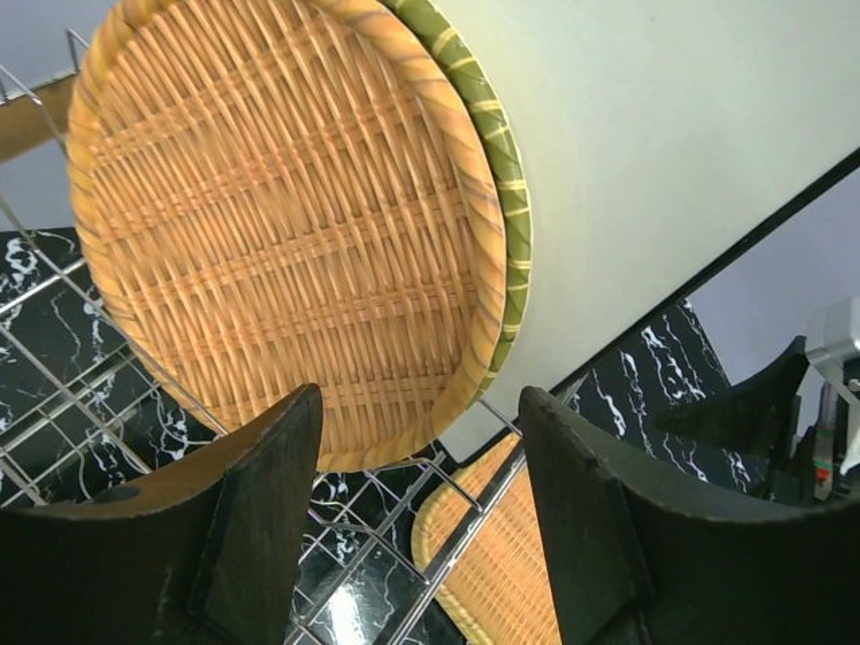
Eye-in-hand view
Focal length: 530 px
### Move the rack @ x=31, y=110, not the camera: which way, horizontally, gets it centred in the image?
right

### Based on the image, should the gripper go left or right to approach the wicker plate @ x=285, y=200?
left

